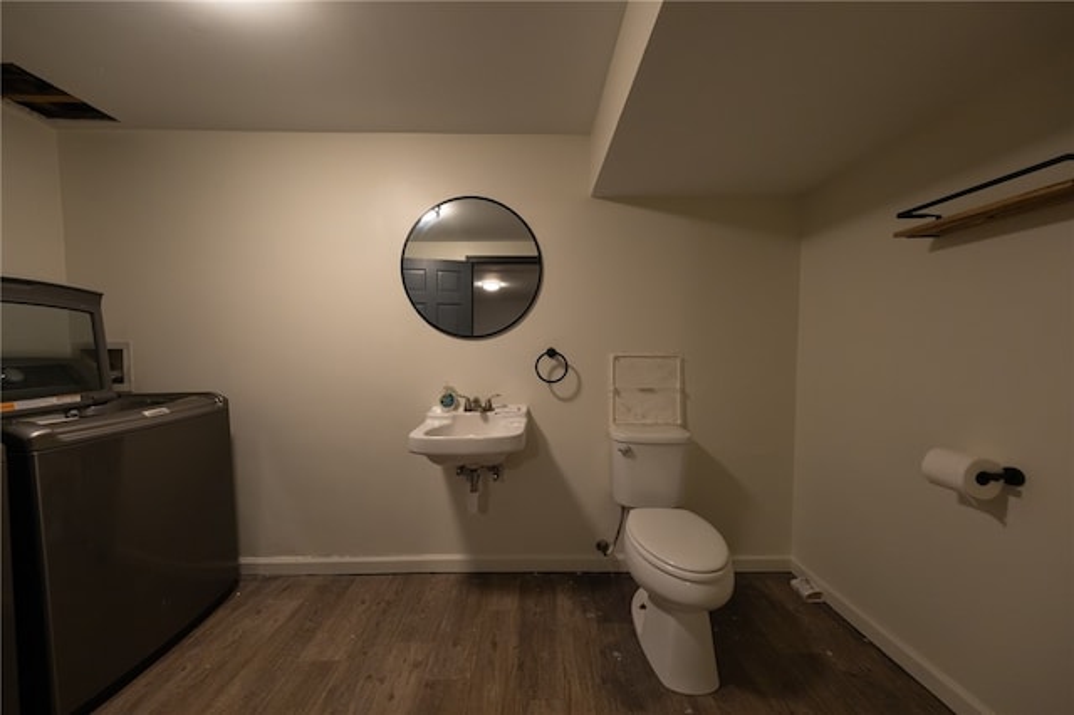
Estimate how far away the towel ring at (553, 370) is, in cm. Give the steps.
Opposite edges: (537, 355), (565, 378)
Real span ≈ 18.0 cm
Span in pixels = sqrt((565 - 537)^2 + (378 - 355)^2) = 36 px
Focal length ≈ 370 px
Distance = focal length * real span / span in pixels = 370 * 18.0 / 36 = 185.0 cm
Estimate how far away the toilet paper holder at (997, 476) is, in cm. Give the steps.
Opposite edges: (974, 476), (1025, 478)
Real span ≈ 14.0 cm
Span in pixels = sqrt((1025 - 974)^2 + (478 - 476)^2) = 51 px
Distance = focal length * real span / span in pixels = 370 * 14.0 / 51 = 101.6 cm
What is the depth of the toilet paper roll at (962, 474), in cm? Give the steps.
Opposite edges: (921, 460), (1005, 486)
Real span ≈ 24.4 cm
Span in pixels = sqrt((1005 - 921)^2 + (486 - 460)^2) = 88 px
Distance = focal length * real span / span in pixels = 370 * 24.4 / 88 = 102.6 cm
